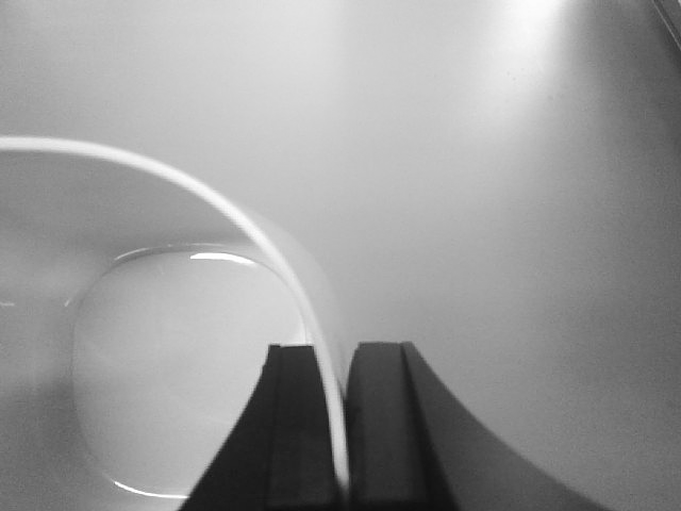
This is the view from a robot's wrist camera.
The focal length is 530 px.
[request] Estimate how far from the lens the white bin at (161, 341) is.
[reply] I'd say 0.6 feet.
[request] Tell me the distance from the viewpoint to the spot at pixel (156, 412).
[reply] It's 0.5 feet away.
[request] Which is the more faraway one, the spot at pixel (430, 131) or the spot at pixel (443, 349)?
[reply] The spot at pixel (430, 131), it's more distant.
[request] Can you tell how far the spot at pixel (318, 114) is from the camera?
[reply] Somewhere near 5.5 feet.
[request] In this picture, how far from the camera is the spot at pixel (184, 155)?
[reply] Somewhere near 5.3 feet.
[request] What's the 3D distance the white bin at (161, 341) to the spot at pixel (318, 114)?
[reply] They're about 5.2 feet apart.
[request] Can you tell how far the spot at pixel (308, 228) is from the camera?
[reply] Estimated at 4.6 feet.
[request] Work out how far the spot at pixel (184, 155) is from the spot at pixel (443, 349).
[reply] Around 3.2 feet.
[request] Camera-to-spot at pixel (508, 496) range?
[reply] It's 0.2 feet away.
